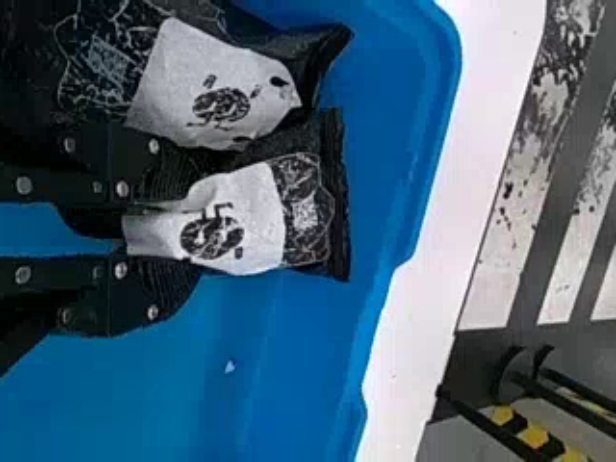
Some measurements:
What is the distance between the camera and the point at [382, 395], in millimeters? 347
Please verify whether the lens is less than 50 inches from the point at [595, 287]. No.
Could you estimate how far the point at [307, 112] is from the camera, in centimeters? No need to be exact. 19
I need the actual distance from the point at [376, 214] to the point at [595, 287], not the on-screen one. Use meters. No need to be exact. 2.96
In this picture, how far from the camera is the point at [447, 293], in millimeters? 365
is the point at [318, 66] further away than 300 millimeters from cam No.
